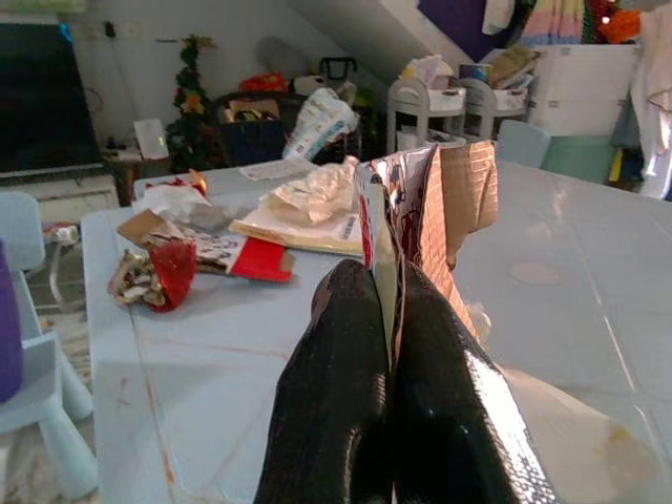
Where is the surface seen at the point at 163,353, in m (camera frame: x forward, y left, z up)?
(0.306, 0.121, -0.076)

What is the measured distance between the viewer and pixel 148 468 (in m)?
0.22

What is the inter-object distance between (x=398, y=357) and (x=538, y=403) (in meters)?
0.24

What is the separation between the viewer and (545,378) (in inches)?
11.24

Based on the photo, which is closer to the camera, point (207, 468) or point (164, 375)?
point (207, 468)

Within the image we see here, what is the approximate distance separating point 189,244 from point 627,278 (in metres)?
0.42

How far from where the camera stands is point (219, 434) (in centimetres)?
24.1

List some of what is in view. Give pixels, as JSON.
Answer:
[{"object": "torn carton scrap", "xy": [442, 201]}]

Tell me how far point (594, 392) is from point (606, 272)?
7.95 inches

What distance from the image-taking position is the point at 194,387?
275mm

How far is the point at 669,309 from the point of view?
0.37m

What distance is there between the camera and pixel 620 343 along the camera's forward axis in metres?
0.33

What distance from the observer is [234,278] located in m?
0.40

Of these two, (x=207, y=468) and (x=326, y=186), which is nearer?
(x=207, y=468)

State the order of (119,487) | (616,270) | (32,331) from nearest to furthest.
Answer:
1. (119,487)
2. (616,270)
3. (32,331)

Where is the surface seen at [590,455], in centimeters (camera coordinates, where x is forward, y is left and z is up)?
(22.9, -13.9, -11.2)

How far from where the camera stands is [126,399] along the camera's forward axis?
10.39 inches
